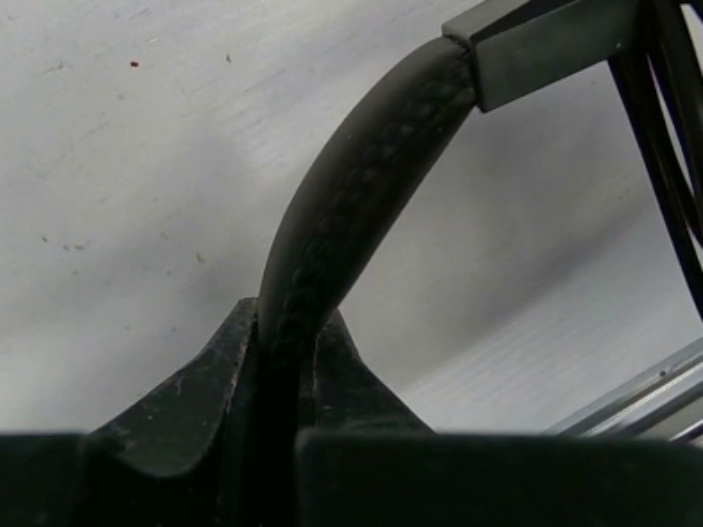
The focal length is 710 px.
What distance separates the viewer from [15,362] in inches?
7.58

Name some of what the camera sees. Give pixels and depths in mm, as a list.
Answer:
- slider block (546, 34): 95 mm
- thin round headband (357, 180): 100 mm

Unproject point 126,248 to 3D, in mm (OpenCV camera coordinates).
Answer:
(-61, -4, 188)

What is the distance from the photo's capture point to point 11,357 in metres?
0.191

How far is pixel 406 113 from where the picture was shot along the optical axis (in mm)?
97

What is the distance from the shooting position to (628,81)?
0.109m

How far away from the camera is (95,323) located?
0.195m

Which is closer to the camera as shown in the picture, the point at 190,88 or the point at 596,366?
the point at 190,88

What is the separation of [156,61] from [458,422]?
161 mm

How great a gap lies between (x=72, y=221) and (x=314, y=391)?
11.2 cm

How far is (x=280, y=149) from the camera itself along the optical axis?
18.9cm

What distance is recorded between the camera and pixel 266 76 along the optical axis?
179 mm

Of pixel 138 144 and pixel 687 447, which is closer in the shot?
pixel 687 447

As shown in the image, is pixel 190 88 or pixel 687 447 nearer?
pixel 687 447

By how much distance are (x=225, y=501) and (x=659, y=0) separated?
0.085m

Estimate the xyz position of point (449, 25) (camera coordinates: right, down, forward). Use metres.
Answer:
(0.014, -0.034, 0.101)

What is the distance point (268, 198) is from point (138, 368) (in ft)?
0.210

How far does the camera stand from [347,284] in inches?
4.18
